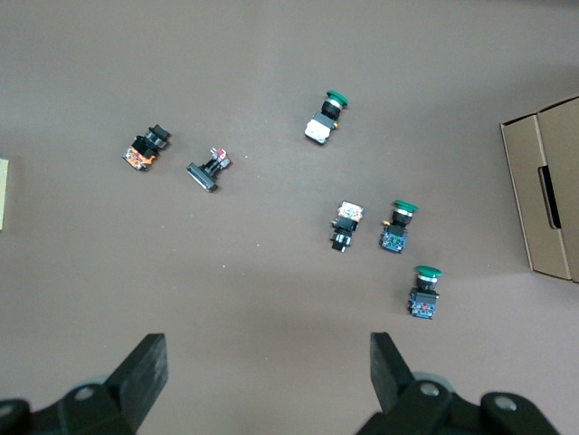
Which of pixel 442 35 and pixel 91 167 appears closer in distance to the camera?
pixel 442 35

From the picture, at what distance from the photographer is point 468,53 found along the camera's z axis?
547 mm

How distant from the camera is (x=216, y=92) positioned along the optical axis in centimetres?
57.0

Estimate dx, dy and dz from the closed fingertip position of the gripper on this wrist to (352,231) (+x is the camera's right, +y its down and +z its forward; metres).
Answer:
(0.106, -0.040, 0.386)

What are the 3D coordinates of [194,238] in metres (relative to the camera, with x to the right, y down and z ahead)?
(-0.161, 0.033, 0.582)

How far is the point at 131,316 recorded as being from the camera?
59.3 centimetres

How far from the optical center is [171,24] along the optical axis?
569 millimetres

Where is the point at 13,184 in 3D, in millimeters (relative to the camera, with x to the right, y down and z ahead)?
(-476, -59, 592)

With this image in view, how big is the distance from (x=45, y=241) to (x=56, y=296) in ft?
0.32

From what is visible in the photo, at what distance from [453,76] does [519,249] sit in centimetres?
29.5

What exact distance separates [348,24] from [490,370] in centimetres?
60.2

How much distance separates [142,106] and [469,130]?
1.748 feet

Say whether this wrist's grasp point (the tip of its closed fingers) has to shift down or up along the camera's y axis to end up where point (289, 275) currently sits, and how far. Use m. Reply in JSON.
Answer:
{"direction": "down", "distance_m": 0.034}

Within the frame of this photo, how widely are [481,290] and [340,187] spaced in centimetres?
28.2

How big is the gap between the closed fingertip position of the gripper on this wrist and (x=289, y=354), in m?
0.45

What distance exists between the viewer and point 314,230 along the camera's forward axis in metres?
0.57

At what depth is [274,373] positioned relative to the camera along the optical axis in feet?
1.92

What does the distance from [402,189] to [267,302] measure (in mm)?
286

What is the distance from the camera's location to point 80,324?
59.8cm

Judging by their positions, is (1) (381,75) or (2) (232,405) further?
(2) (232,405)

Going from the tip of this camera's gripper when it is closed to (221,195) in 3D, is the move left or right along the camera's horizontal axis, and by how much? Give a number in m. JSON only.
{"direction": "left", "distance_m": 0.105}

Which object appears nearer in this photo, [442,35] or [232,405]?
[442,35]

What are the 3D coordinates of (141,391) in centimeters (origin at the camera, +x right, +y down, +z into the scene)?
(-5.4, 6.3, 12.6)

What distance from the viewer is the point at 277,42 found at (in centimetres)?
56.2

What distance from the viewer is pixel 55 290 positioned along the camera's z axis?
0.60 metres
